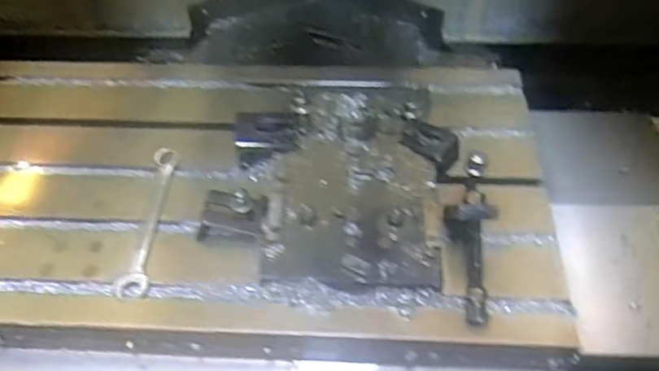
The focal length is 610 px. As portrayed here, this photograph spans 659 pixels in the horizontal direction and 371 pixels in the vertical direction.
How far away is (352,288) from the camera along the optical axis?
81.7 centimetres

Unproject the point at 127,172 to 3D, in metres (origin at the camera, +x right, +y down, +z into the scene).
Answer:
(-0.326, -0.022, 0.989)

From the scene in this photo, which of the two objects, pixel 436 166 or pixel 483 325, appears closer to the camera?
pixel 483 325

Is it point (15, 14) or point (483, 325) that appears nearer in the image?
point (483, 325)

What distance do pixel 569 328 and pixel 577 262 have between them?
0.200 meters

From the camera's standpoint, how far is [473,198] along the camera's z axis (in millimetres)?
788

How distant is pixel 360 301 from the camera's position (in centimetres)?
81.6

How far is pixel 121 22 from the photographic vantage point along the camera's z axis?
186.0 centimetres

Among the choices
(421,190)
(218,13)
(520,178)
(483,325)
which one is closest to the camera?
(483,325)

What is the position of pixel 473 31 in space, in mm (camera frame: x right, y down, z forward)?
(406, -433, 1727)

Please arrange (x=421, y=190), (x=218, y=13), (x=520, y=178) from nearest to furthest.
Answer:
1. (x=421, y=190)
2. (x=520, y=178)
3. (x=218, y=13)

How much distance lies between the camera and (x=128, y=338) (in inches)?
33.68

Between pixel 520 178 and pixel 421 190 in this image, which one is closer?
pixel 421 190

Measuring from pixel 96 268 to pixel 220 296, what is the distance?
0.605ft

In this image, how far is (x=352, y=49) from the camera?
1.746 m

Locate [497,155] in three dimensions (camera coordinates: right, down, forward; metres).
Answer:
(0.266, -0.047, 0.973)

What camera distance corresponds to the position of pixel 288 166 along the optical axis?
96.4 centimetres

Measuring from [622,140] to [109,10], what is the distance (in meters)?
1.468

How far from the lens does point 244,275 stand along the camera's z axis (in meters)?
0.849

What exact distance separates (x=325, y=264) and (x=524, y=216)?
33.5 cm

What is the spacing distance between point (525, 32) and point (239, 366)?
127.3cm

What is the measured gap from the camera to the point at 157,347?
0.856m

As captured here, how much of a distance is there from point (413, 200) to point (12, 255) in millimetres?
580
